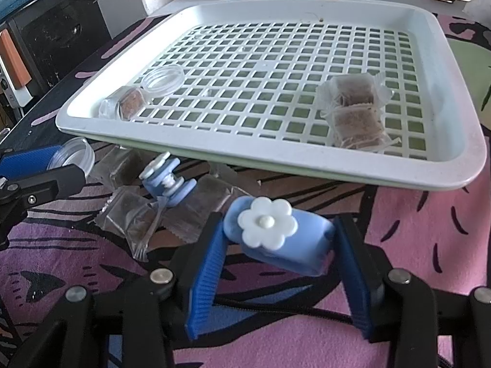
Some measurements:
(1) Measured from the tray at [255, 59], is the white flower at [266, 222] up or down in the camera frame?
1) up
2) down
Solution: 2) down
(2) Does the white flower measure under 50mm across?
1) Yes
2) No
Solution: 1) Yes
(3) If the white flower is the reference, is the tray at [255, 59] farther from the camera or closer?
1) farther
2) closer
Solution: 1) farther
